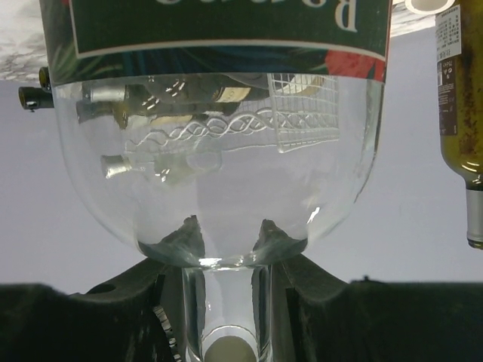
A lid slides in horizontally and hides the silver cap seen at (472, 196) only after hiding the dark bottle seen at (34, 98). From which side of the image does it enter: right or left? Left
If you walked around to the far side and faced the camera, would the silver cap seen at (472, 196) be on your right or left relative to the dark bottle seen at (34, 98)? Left
